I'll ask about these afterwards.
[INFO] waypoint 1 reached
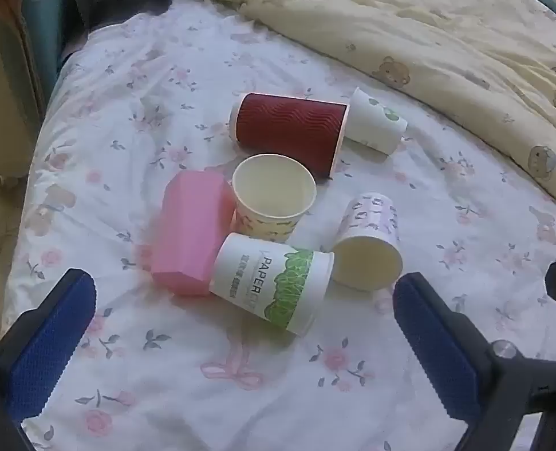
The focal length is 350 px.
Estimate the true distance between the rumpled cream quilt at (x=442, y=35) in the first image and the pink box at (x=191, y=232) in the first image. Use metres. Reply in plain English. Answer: distance from the rumpled cream quilt at (x=442, y=35) in the first image to the pink box at (x=191, y=232) in the first image is roughly 0.642m
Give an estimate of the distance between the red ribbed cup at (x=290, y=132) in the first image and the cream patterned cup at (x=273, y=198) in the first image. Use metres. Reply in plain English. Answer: The segment joining the red ribbed cup at (x=290, y=132) in the first image and the cream patterned cup at (x=273, y=198) in the first image has a length of 0.113m.
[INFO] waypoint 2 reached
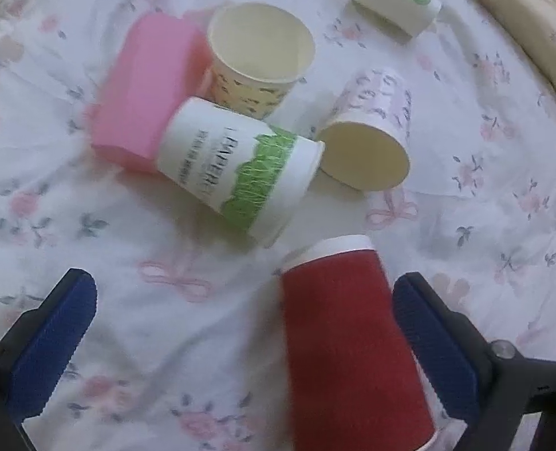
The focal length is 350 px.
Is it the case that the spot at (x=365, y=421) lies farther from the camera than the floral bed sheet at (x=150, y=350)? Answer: No
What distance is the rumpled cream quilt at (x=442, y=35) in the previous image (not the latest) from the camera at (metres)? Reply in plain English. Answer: The range from the camera to the rumpled cream quilt at (x=442, y=35) in the previous image (not the latest) is 0.586m.
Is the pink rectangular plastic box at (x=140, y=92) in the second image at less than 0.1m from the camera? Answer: No
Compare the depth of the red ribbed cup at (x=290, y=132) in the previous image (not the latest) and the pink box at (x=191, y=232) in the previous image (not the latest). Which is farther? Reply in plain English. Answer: Between the red ribbed cup at (x=290, y=132) in the previous image (not the latest) and the pink box at (x=191, y=232) in the previous image (not the latest), the more distant from the lens is the red ribbed cup.
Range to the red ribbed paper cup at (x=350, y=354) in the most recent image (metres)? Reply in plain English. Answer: Along the camera's viewing axis, the red ribbed paper cup at (x=350, y=354) in the most recent image is 0.169m out.
